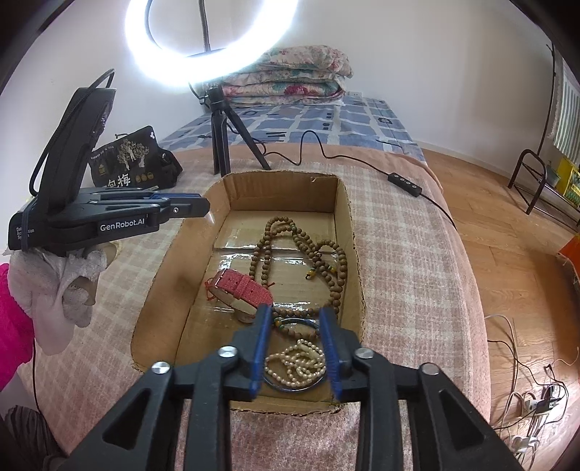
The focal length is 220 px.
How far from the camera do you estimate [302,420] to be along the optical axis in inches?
5.86

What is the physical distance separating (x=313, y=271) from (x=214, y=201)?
0.161 metres

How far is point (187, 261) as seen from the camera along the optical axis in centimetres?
22.8

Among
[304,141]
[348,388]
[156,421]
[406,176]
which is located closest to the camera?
[156,421]

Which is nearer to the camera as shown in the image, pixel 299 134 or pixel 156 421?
pixel 156 421

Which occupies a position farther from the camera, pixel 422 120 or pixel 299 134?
pixel 422 120

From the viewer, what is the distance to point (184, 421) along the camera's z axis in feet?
0.473

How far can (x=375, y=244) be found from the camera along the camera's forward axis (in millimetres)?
273

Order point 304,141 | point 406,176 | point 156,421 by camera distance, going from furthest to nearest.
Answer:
1. point 304,141
2. point 406,176
3. point 156,421

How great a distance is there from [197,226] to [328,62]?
95.7 centimetres

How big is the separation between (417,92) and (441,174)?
61.4 centimetres

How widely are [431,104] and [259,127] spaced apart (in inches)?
50.44

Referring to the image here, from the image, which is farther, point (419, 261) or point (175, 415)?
point (419, 261)

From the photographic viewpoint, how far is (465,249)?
0.693 meters

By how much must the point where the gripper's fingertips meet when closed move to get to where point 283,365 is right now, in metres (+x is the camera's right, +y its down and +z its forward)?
(-0.008, 0.064, 0.050)

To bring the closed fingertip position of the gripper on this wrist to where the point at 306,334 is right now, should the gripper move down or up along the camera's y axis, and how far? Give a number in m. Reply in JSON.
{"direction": "down", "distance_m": 0.039}

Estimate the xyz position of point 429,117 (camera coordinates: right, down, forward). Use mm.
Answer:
(971, -944, 1141)

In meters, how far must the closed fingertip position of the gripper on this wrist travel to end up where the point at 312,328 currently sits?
0.082

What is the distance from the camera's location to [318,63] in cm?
71.6

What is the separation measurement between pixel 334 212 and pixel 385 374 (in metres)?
0.257

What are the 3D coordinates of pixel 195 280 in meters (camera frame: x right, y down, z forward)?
(-0.110, 0.033, 0.237)

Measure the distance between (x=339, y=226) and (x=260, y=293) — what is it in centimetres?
13.9

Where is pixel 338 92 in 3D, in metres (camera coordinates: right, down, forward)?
(0.224, -0.758, 0.847)

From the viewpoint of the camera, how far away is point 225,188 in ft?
0.985

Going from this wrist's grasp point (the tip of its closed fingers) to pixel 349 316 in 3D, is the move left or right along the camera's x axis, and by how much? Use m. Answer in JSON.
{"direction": "right", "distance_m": 0.046}

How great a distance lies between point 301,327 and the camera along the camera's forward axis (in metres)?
0.203

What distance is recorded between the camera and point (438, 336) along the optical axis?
0.185m
